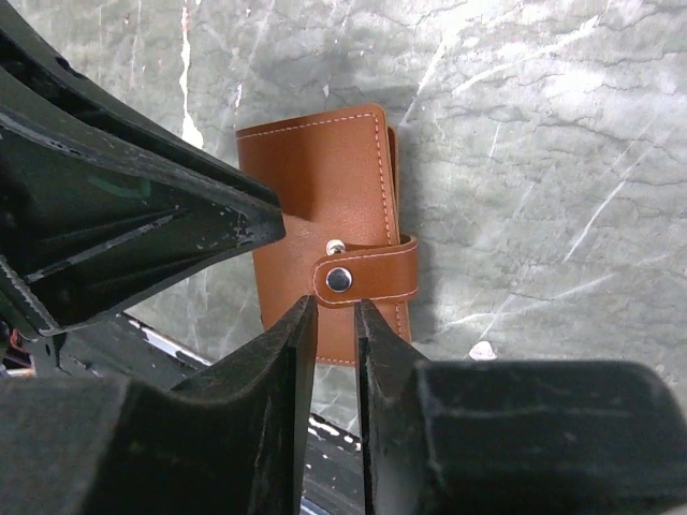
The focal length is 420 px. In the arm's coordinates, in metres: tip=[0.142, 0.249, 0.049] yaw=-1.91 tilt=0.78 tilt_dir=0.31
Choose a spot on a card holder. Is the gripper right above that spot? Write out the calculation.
Card holder: at (316, 177)
Spot straight below the gripper: (359, 291)
Gap right in the picture ≈ -0.023 m
Gap up in the picture ≈ 0.040 m
Picture right, in the arm's axes = (cos(yaw), sin(yaw)) = (cos(-1.91), sin(-1.91)) = (-0.333, -0.943)
Picture up, in the arm's axes = (-sin(yaw), cos(yaw)) = (0.943, -0.333)
Move = gap right × picture right + gap up × picture up = -0.023 × (-0.333, -0.943) + 0.040 × (0.943, -0.333) = (0.045, 0.008) m
New position = tip + move = (0.142, 0.249) + (0.045, 0.008) = (0.187, 0.257) m
Distance to move = √(0.045² + 0.008²) = 0.046 m
Lined up (within 0.02 m)? 0.046 ≥ 0.02, so no
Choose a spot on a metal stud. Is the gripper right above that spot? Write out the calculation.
Metal stud: at (336, 247)
Spot straight below the gripper: (359, 291)
Gap right in the picture ≈ -0.012 m
Gap up in the picture ≈ 0.014 m
Picture right, in the arm's axes = (cos(yaw), sin(yaw)) = (cos(-1.91), sin(-1.91)) = (-0.333, -0.943)
Picture up, in the arm's axes = (-sin(yaw), cos(yaw)) = (0.943, -0.333)
Move = gap right × picture right + gap up × picture up = -0.012 × (-0.333, -0.943) + 0.014 × (0.943, -0.333) = (0.017, 0.007) m
New position = tip + move = (0.142, 0.249) + (0.017, 0.007) = (0.159, 0.256) m
Distance to move = √(0.017² + 0.007²) = 0.018 m
Lined up (within 0.02 m)? 0.018 < 0.02, so yes
